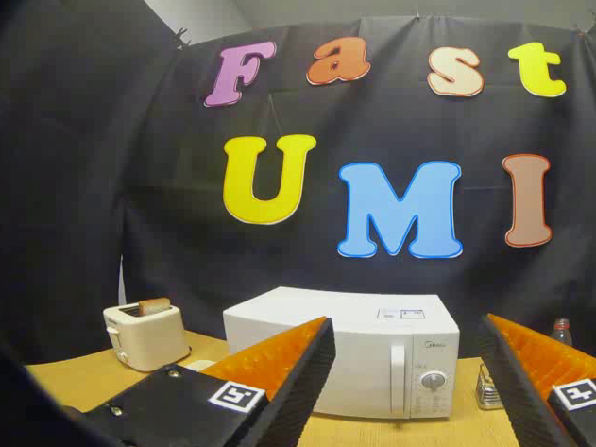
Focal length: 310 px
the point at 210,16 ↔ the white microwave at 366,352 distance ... 260.3 cm
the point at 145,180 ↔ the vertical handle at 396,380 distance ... 108.9 cm
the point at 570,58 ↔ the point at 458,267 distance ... 92.3 cm
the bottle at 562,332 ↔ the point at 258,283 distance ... 79.4 cm
